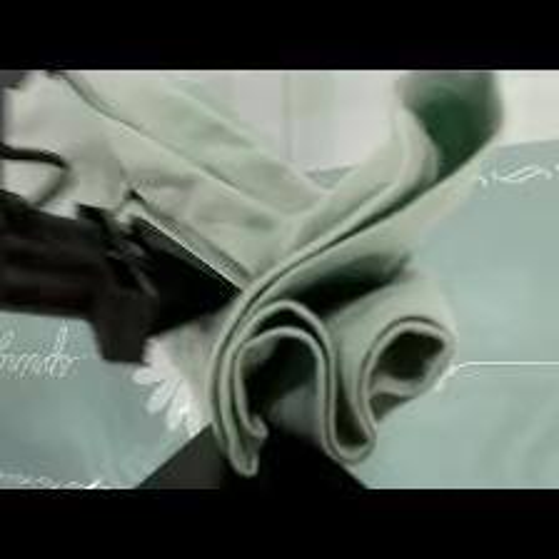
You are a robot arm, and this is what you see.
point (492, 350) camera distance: 359 millimeters
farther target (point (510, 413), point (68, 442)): point (68, 442)
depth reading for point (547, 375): 345 millimeters
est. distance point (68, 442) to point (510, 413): 358 millimeters
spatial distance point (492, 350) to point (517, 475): 78 millimeters
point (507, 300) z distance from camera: 354 millimeters
